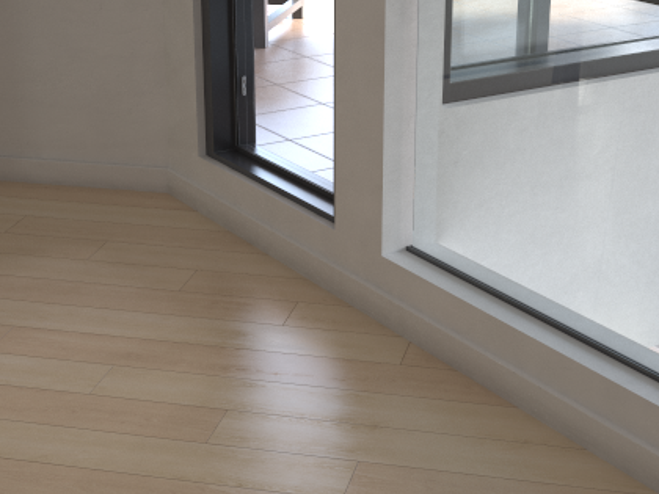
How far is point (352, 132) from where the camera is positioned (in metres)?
3.97

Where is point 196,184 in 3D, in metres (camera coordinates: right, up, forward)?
(-0.47, 0.22, 4.91)

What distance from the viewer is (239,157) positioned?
478 cm

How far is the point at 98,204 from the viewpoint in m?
4.99

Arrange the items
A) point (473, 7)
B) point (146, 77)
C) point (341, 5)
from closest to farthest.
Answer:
point (473, 7) < point (341, 5) < point (146, 77)

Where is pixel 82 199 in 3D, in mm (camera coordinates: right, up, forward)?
(-900, 171, 5047)

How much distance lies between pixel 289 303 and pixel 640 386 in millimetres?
1278

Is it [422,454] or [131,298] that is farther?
[131,298]

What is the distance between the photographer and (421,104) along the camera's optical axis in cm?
381

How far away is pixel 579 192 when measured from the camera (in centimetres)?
332

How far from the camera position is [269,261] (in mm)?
4469

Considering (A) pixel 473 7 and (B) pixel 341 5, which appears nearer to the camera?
(A) pixel 473 7

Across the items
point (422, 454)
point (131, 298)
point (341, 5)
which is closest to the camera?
point (422, 454)

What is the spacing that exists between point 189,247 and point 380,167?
963mm

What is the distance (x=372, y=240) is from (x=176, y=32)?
130 cm

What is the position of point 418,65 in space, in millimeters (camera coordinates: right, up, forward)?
(240, 494, 3790)

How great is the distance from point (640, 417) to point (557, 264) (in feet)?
1.55

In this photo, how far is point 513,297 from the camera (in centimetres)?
362

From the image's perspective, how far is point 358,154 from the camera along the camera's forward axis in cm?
396

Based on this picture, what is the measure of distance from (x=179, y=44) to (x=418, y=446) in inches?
80.6

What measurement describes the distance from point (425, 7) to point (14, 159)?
2106mm

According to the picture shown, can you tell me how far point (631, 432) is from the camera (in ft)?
10.4
